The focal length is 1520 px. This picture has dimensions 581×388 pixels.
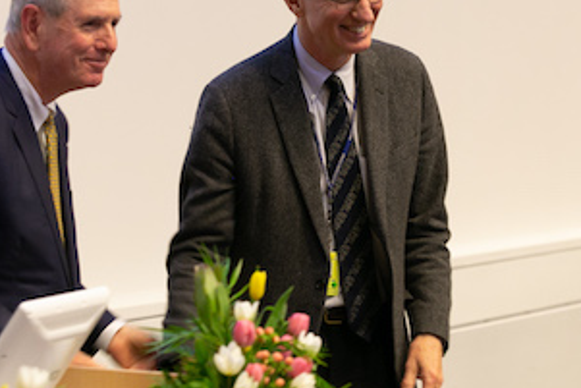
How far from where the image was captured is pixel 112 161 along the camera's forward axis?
4641mm

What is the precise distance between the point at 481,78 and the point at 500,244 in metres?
0.67

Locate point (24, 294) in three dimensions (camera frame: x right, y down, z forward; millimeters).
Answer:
(-530, 199, 3060)

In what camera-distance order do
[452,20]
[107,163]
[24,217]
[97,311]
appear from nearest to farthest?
1. [97,311]
2. [24,217]
3. [107,163]
4. [452,20]

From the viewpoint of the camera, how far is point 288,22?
509cm

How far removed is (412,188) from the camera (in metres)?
3.44

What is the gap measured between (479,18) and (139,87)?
170cm

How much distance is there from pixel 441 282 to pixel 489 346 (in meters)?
2.35

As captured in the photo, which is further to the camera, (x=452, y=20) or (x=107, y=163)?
(x=452, y=20)

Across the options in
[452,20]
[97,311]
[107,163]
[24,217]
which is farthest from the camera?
[452,20]

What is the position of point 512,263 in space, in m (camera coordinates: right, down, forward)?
(0.86, 0.27, 5.84)

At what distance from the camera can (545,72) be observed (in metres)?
6.16

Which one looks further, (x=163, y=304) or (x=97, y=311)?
(x=163, y=304)

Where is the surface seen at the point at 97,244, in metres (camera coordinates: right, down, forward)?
(-0.58, 0.15, 4.63)

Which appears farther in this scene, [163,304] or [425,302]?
[163,304]

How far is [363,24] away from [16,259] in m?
0.88

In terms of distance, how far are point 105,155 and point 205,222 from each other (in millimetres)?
1415

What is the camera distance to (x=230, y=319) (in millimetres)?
2544

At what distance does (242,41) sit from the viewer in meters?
4.96

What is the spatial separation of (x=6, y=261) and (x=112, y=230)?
1.61 m

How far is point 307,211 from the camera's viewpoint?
3302mm

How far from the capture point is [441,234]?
3.51 meters

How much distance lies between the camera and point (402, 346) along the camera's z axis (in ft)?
11.0
